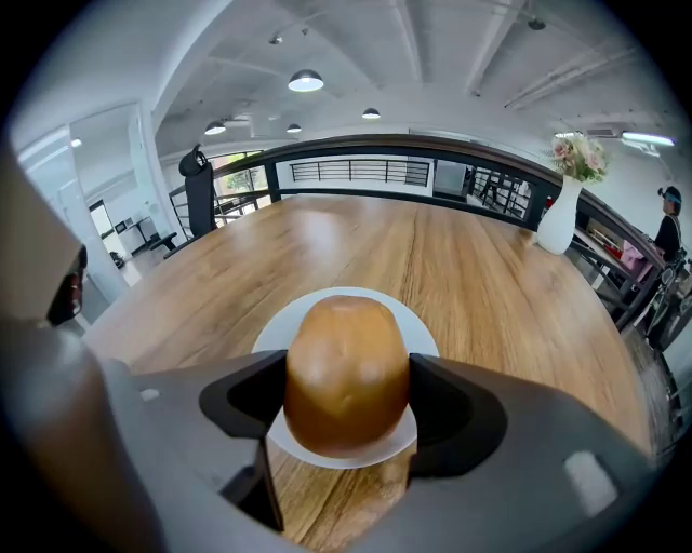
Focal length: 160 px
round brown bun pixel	(347, 366)
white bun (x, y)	No white bun visible
